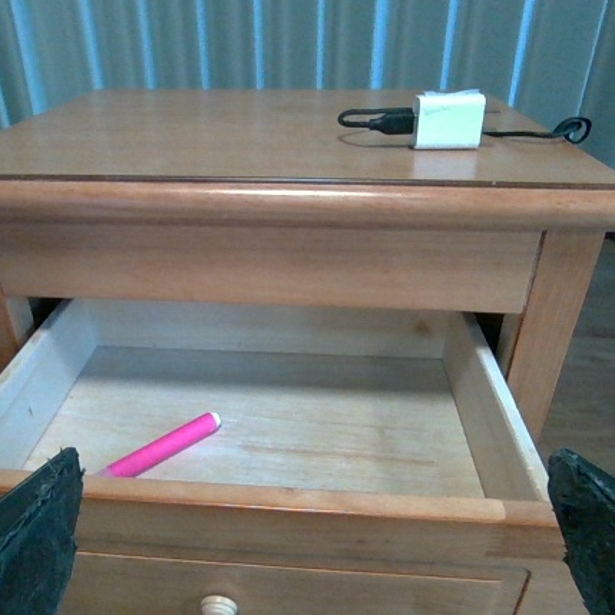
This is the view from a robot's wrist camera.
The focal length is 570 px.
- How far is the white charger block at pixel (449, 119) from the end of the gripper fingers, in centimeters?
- Around 37.8 cm to the white charger block at pixel (449, 119).
